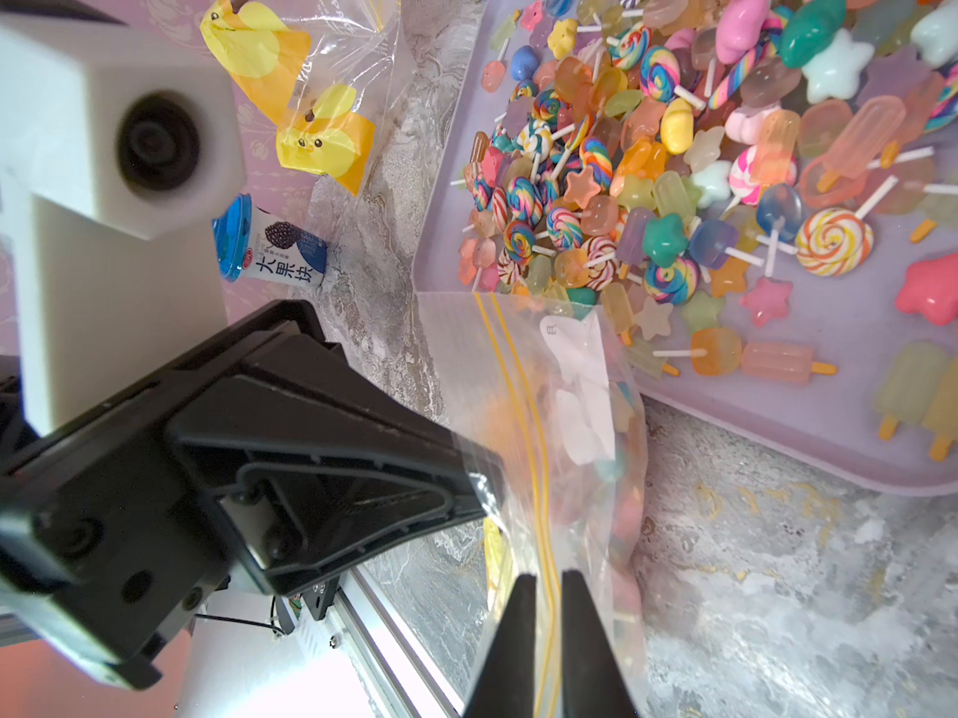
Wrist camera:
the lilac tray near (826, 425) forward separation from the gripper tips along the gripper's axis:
7.9cm
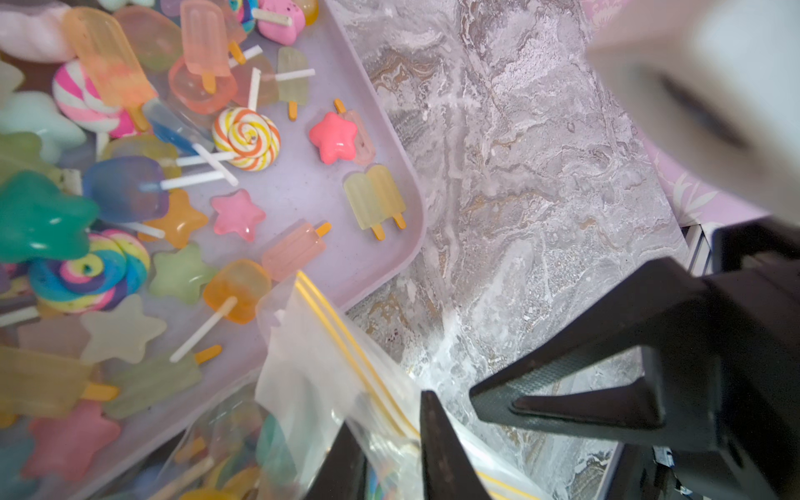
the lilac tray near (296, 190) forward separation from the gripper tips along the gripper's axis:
7.1cm
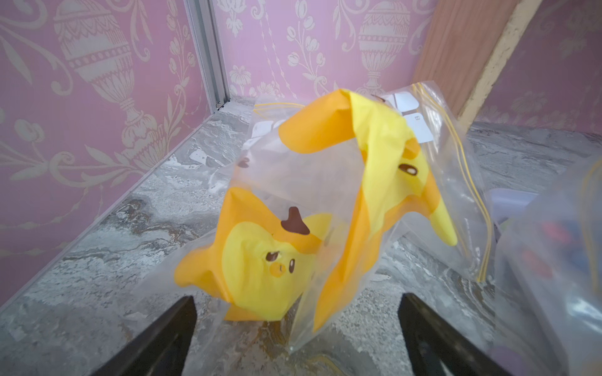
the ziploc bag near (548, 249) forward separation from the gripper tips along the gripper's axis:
8.1cm
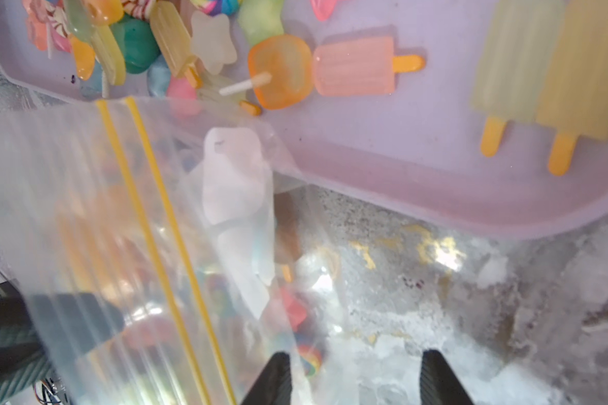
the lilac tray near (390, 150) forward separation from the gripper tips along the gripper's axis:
3.5cm
